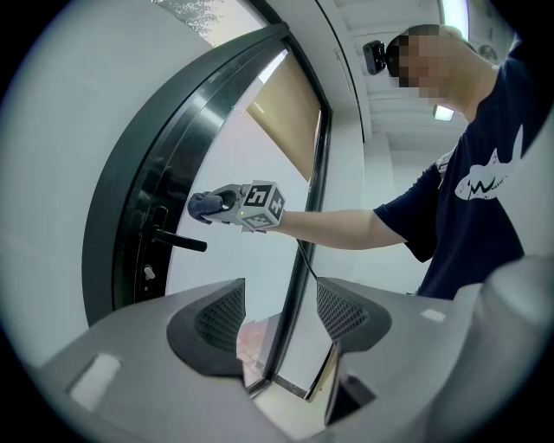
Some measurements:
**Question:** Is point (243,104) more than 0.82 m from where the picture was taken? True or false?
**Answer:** false

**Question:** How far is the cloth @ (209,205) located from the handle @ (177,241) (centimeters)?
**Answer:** about 10.2 cm

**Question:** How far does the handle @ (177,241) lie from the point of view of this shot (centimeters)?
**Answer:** about 22.8 cm

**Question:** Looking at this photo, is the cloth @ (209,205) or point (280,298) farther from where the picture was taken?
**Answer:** point (280,298)

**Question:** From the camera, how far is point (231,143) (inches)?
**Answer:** about 14.9 in

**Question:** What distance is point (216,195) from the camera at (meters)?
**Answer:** about 0.285 m

